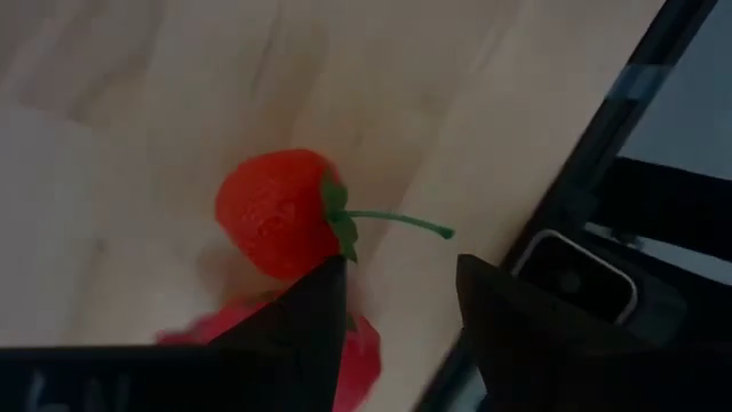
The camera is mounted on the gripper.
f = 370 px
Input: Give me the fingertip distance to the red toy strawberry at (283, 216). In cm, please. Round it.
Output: Close to 4 cm.
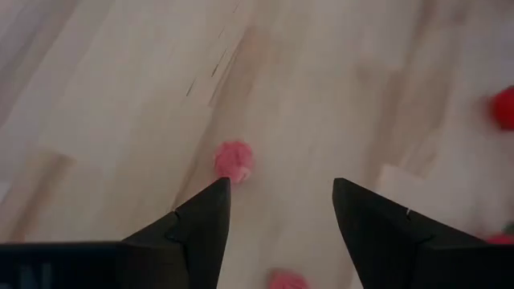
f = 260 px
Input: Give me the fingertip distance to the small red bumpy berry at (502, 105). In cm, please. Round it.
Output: Close to 24 cm.
